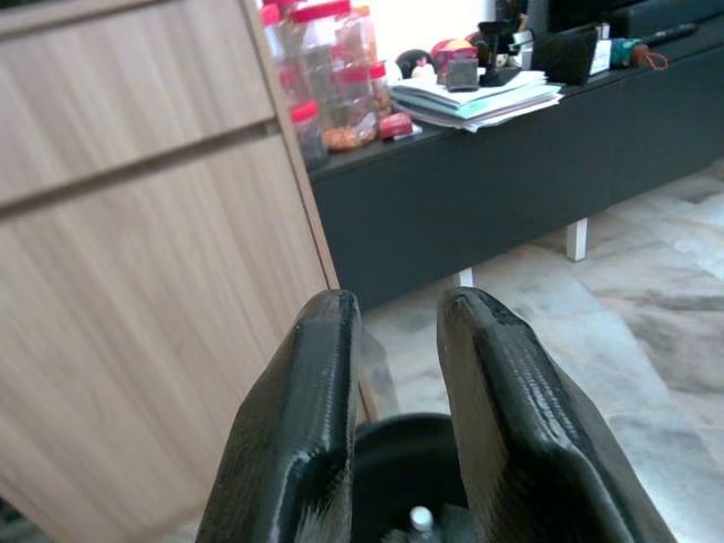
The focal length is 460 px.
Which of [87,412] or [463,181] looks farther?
[463,181]

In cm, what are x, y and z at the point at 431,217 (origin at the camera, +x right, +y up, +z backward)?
(14.3, 10.9, -97.5)

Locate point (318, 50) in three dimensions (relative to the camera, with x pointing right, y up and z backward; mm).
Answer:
(-86, 412, -865)

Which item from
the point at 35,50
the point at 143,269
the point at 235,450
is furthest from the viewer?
the point at 143,269

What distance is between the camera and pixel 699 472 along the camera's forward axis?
83.4 centimetres

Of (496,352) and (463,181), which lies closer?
(496,352)

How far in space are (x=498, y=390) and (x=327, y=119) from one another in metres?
0.927

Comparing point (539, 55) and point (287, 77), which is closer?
point (287, 77)

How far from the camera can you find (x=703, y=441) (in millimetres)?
874

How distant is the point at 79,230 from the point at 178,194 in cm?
12.6

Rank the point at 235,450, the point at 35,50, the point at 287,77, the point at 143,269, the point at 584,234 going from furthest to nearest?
the point at 584,234 > the point at 287,77 > the point at 143,269 > the point at 35,50 > the point at 235,450

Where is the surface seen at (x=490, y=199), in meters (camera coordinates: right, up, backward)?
(0.277, 0.153, -1.011)

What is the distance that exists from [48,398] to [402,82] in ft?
2.979

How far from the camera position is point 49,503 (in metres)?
0.742

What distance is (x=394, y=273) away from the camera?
1.006m

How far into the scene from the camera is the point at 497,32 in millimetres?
1039

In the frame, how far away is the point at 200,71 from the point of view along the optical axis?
548 mm

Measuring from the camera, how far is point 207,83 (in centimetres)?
55.5

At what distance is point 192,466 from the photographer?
82.4cm

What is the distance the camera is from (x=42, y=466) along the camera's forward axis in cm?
70.5

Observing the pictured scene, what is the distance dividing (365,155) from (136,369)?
53.8 cm

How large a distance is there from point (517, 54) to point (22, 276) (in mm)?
1127

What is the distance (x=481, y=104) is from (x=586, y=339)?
0.635 m
